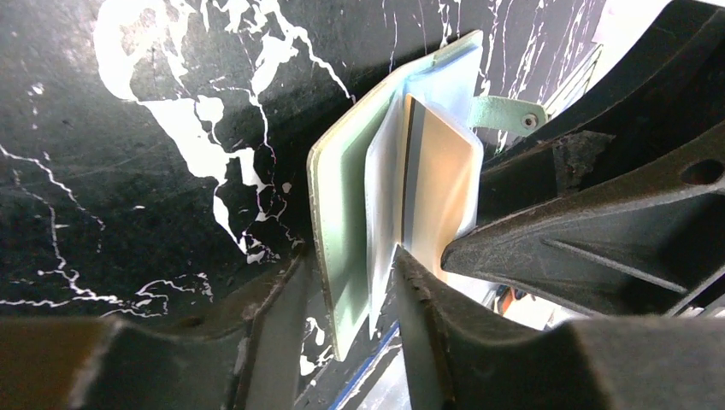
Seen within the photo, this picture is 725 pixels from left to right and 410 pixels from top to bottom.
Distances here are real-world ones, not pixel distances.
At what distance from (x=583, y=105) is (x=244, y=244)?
0.14 meters

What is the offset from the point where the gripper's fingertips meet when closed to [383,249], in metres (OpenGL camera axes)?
(0.014, 0.000, -0.009)

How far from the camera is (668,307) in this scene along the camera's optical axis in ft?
0.42

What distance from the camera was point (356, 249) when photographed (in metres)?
0.14

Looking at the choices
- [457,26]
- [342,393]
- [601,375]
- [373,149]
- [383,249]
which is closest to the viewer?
[601,375]

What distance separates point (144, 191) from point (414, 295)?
7.4cm

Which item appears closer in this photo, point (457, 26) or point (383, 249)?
point (383, 249)

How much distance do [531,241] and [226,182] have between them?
102mm

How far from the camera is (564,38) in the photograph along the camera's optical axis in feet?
1.19

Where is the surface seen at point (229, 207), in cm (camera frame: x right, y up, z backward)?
(-4.0, 0.0, -11.7)

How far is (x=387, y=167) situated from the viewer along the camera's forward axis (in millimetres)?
144

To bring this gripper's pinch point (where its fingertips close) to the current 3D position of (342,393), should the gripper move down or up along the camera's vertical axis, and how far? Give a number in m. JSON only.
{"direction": "down", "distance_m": 0.125}

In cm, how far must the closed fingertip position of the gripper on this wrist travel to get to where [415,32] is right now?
9.7

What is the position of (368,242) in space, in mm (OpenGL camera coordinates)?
(5, -13, -139)

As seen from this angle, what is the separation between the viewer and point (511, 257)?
131 millimetres

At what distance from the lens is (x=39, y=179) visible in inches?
2.92

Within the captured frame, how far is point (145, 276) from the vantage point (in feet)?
0.34

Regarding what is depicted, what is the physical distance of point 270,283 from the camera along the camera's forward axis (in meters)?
0.10

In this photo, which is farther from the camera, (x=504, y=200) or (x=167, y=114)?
(x=504, y=200)

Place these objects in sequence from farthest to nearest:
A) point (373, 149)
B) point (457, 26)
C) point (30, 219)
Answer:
point (457, 26) > point (373, 149) > point (30, 219)

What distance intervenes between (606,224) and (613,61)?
1.798 feet

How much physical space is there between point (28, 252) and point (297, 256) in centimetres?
6.9

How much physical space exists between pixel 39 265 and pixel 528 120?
0.23 m

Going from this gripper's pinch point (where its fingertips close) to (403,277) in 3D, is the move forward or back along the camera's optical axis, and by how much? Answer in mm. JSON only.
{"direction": "back", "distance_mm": 34}

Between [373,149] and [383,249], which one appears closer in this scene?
[373,149]

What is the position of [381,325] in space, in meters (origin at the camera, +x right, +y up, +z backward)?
(0.020, -0.091, -0.290)

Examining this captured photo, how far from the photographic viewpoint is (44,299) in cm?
8.4
